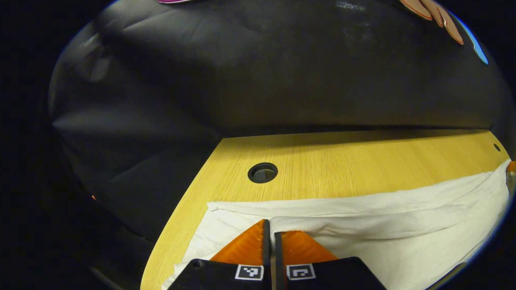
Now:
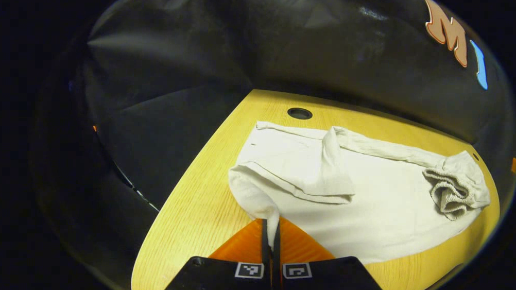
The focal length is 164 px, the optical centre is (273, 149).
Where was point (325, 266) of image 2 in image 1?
on the gripper
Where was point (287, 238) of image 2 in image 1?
on the gripper
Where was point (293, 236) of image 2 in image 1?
on the gripper
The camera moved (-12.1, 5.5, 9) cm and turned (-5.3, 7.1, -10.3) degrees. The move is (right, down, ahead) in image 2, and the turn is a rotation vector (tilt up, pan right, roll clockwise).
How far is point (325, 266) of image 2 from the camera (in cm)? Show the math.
In image 1: it moves with the camera, so can't triangulate
Estimated depth ~ 5.9 cm
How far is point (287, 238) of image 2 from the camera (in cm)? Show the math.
In image 1: it moves with the camera, so can't triangulate
Estimated depth ~ 9.7 cm
